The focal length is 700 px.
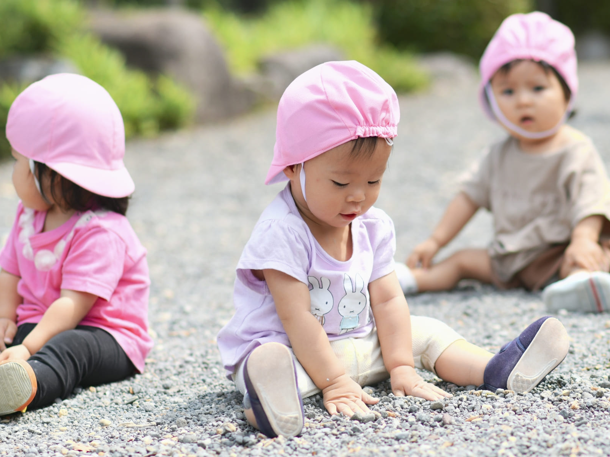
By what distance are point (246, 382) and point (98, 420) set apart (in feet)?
2.33

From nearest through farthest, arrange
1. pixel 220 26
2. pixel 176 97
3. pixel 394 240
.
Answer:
1. pixel 394 240
2. pixel 176 97
3. pixel 220 26

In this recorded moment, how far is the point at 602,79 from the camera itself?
1248 centimetres

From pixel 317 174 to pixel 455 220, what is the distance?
1.98 metres

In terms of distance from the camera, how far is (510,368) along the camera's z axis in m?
2.28

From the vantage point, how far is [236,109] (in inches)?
398

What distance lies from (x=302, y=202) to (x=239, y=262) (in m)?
0.29

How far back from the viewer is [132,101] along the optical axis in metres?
8.39

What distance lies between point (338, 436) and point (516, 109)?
2270mm

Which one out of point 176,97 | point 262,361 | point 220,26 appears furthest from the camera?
point 220,26

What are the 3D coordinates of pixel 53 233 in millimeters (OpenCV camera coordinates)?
(-972, 20, 2715)

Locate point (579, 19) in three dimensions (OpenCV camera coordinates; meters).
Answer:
(6.97, -5.32, 17.83)

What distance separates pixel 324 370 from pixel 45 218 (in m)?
1.33

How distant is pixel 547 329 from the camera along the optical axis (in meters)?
2.26

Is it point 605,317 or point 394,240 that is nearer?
point 394,240

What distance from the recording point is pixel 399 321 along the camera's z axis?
7.92ft

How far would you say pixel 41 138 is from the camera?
2602 millimetres

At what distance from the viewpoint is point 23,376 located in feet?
7.52

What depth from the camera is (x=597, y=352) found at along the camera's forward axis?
2785 mm

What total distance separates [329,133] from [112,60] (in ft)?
24.0

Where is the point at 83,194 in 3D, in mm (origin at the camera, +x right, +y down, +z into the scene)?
(-856, -133, 2711)

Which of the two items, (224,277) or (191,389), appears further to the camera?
(224,277)
